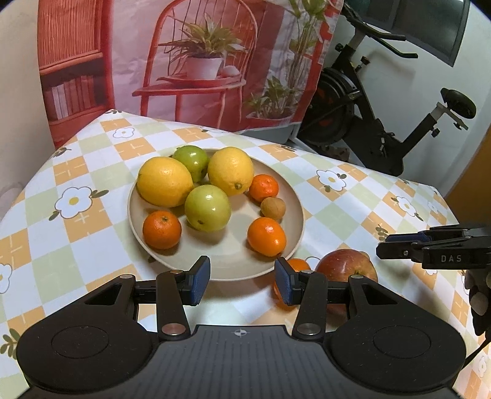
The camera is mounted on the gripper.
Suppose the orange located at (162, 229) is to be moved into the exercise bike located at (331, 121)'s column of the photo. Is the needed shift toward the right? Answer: yes
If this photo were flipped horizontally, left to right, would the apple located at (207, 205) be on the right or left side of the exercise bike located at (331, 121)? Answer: right
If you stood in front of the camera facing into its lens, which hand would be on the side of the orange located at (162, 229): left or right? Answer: right
